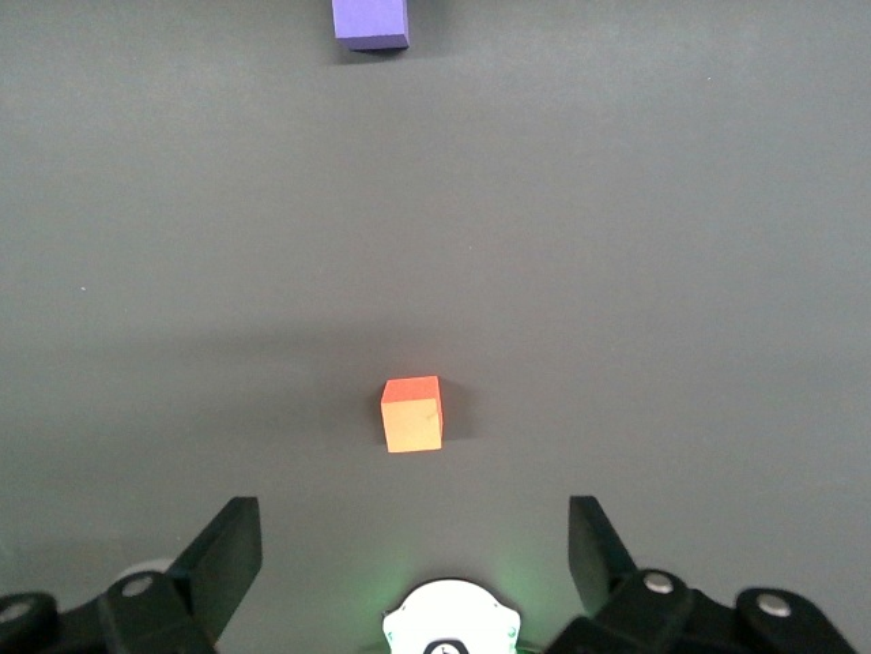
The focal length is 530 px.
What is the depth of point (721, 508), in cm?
66.5
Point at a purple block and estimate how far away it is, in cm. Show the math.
Pixel: (372, 25)
Endpoints: (334, 26), (408, 26)
Apparent size = 408 - 334 = 74 px
Real size ≈ 6.5 cm
Depth = focal length * real size / apparent size = 530 * 6.5 / 74 = 46.6 cm
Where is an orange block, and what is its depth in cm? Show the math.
Pixel: (411, 414)
Endpoints: (408, 378), (414, 451)
Apparent size = sqrt((414 - 408)^2 + (451 - 378)^2) = 73 px
Real size ≈ 8.3 cm
Depth = focal length * real size / apparent size = 530 * 8.3 / 73 = 60.3 cm
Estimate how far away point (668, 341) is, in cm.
59.7
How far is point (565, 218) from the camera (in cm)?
55.7
